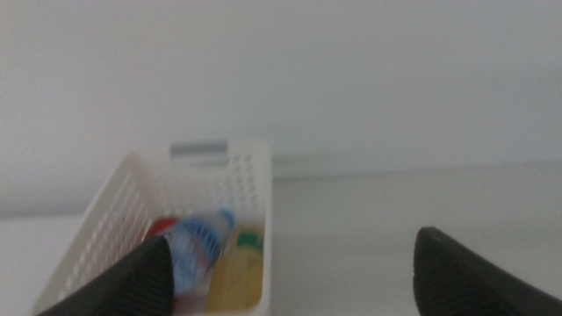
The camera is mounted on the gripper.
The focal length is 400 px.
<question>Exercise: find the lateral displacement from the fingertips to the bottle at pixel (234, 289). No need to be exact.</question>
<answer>Left: 49 mm.</answer>
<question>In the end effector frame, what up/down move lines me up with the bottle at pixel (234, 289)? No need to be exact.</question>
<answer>Down: 188 mm.</answer>
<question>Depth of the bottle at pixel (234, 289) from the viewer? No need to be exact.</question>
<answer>390 mm.</answer>
